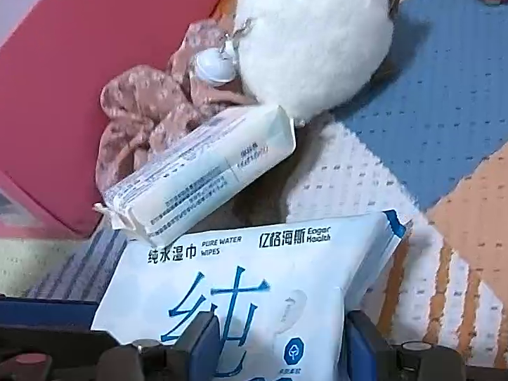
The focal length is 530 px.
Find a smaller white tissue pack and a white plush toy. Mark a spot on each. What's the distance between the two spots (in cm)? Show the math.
Smaller white tissue pack: at (202, 169), depth ≈ 20.3 cm
White plush toy: at (314, 36), depth ≈ 21.8 cm
Gap in the image plane ≈ 7.5 cm
Depth gap = 21.8 - 20.3 = 1.5 cm
Distance = √(gap in the image plane² + depth gap²) = √(7.5² + 1.5²) = 7.6 cm
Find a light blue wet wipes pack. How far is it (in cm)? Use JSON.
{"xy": [257, 310], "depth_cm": 15.0}
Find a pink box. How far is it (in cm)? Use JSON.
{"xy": [61, 70], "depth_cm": 26.4}
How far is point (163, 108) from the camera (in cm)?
26.9
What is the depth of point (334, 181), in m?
0.228
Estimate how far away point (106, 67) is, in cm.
29.3
